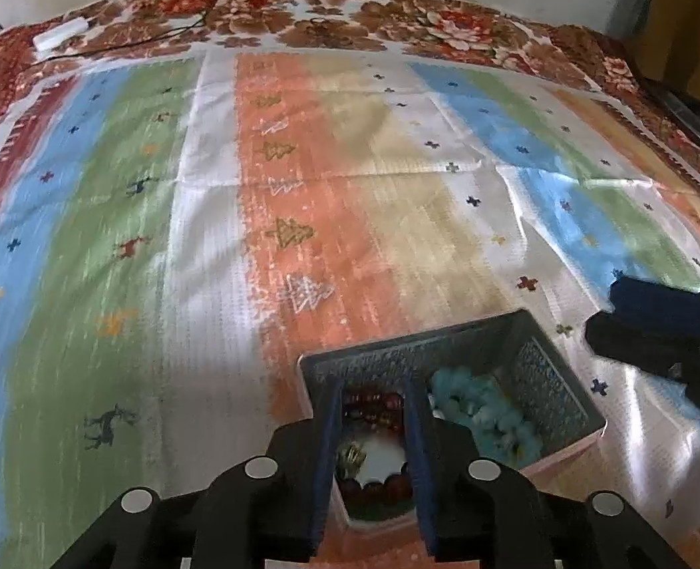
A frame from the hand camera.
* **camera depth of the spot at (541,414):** 0.219 m
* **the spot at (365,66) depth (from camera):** 0.662 m
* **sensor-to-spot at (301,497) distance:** 0.073 m
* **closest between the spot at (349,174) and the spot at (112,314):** the spot at (112,314)
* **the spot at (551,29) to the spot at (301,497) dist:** 1.385 m
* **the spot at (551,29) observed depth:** 0.979 m
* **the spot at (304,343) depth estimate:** 0.278 m
